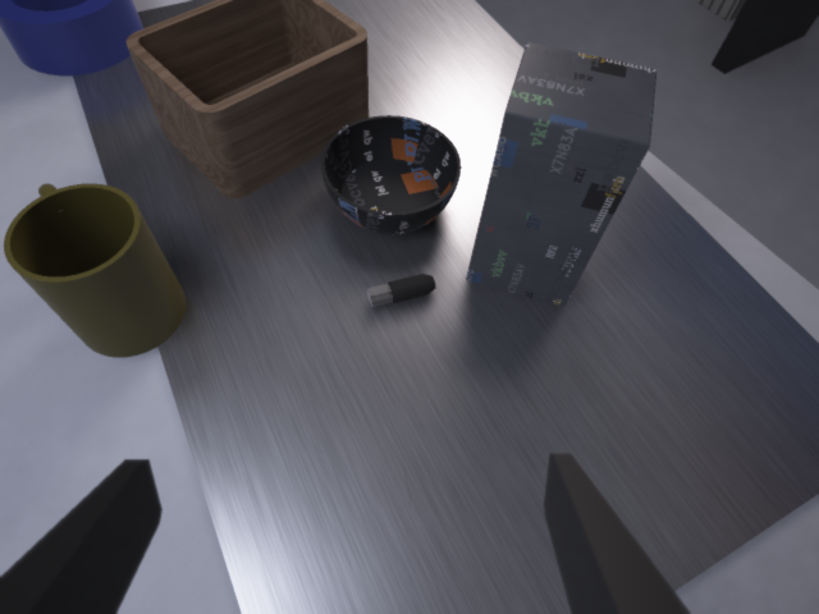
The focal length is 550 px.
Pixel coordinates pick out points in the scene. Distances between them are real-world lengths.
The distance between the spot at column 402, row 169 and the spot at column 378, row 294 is 12.8 cm.
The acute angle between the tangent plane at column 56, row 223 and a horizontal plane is 90°.
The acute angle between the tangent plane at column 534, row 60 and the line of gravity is 90°.
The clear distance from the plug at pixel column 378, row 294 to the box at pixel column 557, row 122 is 2.4 cm.
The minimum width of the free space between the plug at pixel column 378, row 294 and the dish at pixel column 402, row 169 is 3.7 cm.
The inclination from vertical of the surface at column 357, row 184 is 90°.
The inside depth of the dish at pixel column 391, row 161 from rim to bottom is 3.2 cm.
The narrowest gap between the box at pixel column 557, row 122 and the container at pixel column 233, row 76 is 13.5 cm.
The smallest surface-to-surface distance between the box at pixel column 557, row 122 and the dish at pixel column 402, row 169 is 2.4 cm.
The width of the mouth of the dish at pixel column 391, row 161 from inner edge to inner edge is 9.7 cm.
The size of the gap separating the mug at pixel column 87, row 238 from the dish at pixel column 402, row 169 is 11.7 cm.
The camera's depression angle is 58°.
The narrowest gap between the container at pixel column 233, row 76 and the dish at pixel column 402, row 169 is 2.0 cm.
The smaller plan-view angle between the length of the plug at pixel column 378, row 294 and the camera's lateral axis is 18°.
